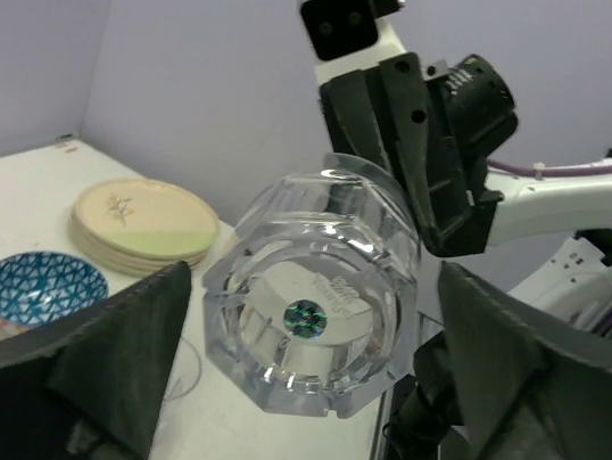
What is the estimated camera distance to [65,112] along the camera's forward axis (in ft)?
2.815

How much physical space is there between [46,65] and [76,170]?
178mm

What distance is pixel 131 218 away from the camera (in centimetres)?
67.6

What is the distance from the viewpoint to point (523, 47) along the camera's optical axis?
64.6 cm

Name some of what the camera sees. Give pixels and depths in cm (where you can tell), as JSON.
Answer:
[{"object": "glass", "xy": [311, 312]}, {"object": "blue-patterned bowl", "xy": [43, 286], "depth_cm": 52.6}]

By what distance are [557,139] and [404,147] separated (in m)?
0.584

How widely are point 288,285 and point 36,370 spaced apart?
7.4 cm

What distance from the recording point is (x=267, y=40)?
77.1cm

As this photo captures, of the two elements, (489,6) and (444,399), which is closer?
(444,399)

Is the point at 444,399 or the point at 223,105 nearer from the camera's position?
the point at 444,399

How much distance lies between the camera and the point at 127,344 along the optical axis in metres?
0.105

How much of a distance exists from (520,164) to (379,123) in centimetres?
56.5

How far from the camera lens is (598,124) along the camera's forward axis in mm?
651

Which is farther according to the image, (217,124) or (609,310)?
(217,124)

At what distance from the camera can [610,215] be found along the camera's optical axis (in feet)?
1.292

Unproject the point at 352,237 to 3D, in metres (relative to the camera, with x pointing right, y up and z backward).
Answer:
(0.014, -0.002, -0.133)

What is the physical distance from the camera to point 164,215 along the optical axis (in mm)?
714

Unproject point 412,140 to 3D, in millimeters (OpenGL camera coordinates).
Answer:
(54, 45, -221)
